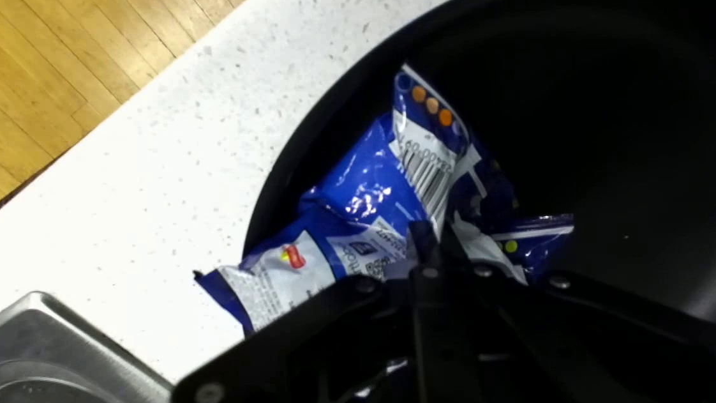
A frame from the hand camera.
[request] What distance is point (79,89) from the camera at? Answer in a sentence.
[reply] The distance between the lens and point (79,89) is 1.021 metres.
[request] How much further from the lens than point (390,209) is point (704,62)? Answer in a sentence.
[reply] Relative to the camera, point (704,62) is deeper than point (390,209) by 0.043 metres.
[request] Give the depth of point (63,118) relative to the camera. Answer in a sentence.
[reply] Point (63,118) sits 1.044 metres from the camera.
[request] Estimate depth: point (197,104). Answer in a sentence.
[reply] The camera's distance to point (197,104) comes out to 0.221 metres.
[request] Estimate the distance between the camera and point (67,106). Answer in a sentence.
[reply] From the viewpoint of this photo, point (67,106) is 1.034 metres away.
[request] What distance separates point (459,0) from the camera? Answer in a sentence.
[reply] Point (459,0) appears at a camera distance of 0.169 metres.
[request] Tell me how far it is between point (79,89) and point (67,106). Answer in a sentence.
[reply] The actual distance between point (79,89) and point (67,106) is close to 0.052 metres.
